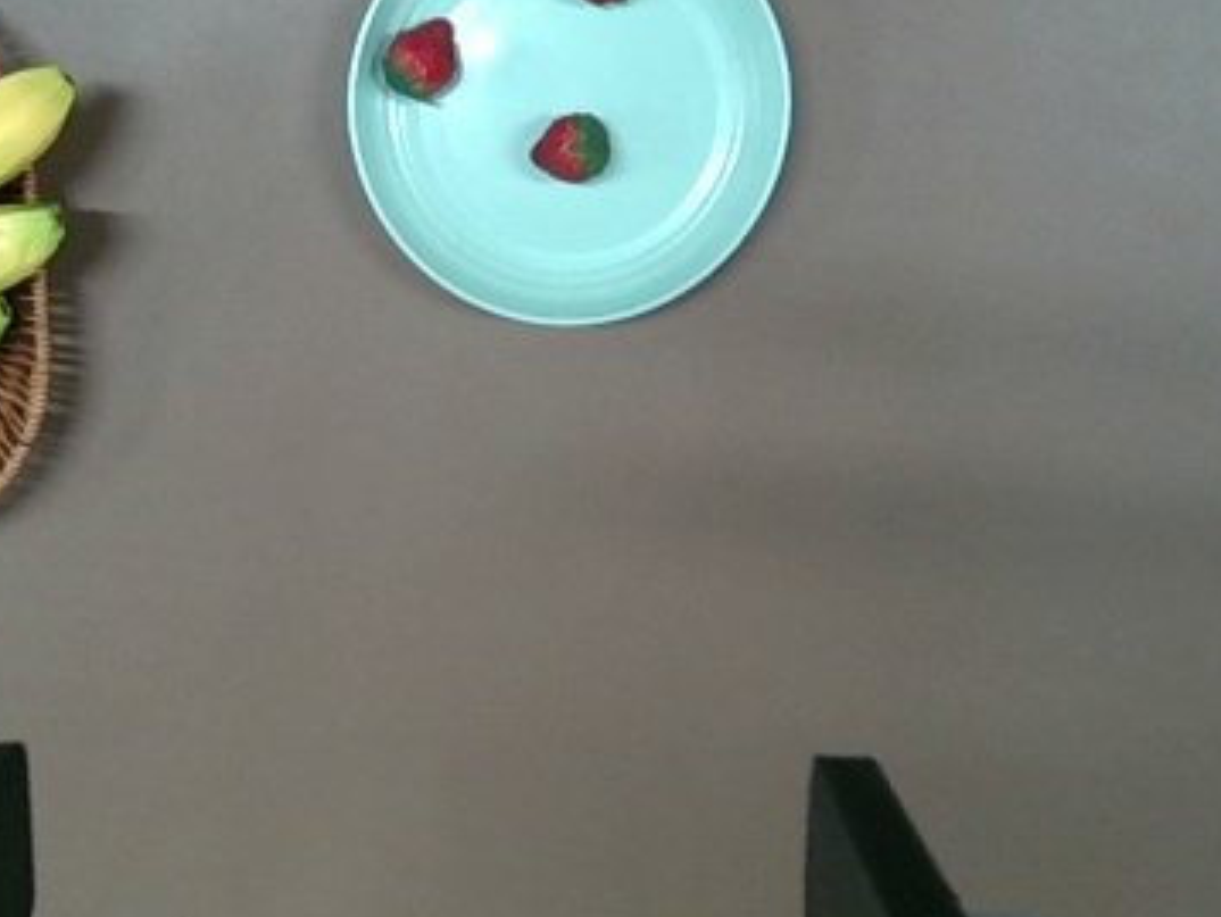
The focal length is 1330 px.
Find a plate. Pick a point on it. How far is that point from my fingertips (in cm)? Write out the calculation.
Where the fingertips would meet: at (422, 831), depth ≈ 16.4 cm
Plate: at (683, 199), depth ≈ 61.9 cm
Forward = object depth - fingertip depth = 61.9 - 16.4 = 45.5 cm
Right of the fingertips ≈ 9.4 cm
Down from the fingertips ≈ -12.4 cm
Straight-line distance = √(forward² + right² + down²) = √(45.5² + 9.4² + (-12.4)²) = 48.1 cm
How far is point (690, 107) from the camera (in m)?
0.613
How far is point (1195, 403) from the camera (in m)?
0.634
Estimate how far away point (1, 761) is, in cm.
14.1
